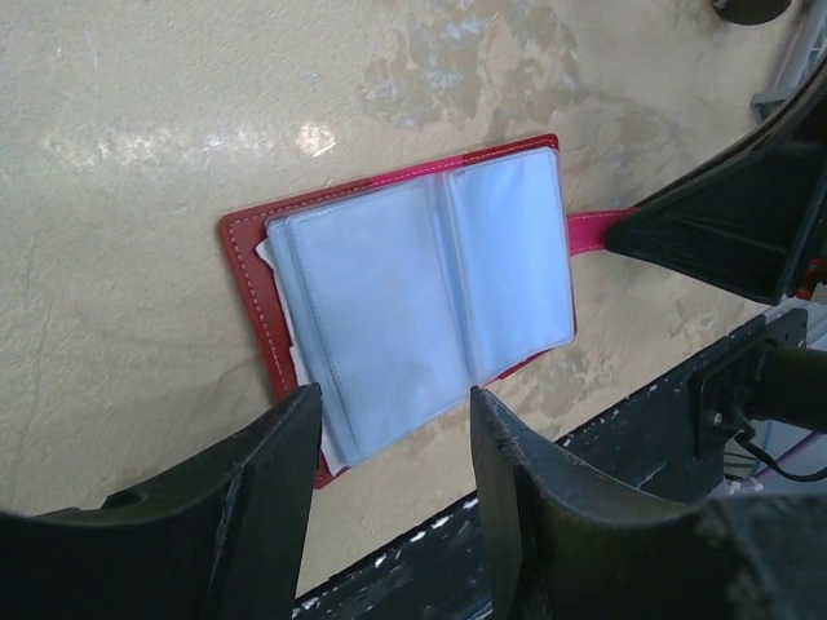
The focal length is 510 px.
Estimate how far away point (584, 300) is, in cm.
27.7
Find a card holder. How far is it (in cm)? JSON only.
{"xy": [427, 283], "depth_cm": 19.8}
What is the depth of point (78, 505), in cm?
14.7
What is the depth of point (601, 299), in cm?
28.6
